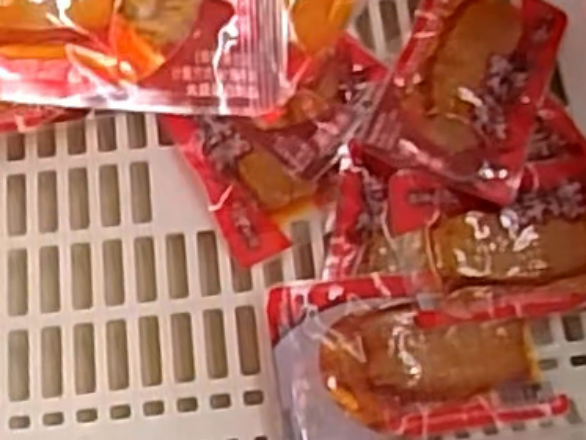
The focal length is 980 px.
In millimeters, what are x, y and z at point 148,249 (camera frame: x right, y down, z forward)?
(-61, 12, 416)

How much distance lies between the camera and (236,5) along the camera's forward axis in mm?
226

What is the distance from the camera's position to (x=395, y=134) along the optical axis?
41.0 centimetres

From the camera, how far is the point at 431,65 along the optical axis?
0.426m

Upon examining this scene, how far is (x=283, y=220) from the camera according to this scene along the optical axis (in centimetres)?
41.3

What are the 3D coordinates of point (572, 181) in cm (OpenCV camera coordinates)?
(11.8, -1.6, 41.5)

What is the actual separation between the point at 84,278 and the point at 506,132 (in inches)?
7.40

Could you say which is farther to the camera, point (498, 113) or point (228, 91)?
point (498, 113)

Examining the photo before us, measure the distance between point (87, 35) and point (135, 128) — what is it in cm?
21.2

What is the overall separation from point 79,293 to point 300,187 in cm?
10.3

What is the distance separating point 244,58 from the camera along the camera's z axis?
0.226 meters

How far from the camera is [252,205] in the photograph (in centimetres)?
41.5

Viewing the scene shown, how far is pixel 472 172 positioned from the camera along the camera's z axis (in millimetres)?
407

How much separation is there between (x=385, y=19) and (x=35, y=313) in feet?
0.678

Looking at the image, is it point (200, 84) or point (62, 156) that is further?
point (62, 156)

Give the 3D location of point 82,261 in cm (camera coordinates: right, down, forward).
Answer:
(-8.9, 1.8, 41.4)

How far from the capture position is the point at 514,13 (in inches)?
17.47

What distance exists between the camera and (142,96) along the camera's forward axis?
0.721 ft

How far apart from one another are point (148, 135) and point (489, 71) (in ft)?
0.494

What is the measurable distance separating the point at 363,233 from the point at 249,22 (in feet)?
0.637

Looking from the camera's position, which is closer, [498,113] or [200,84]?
[200,84]
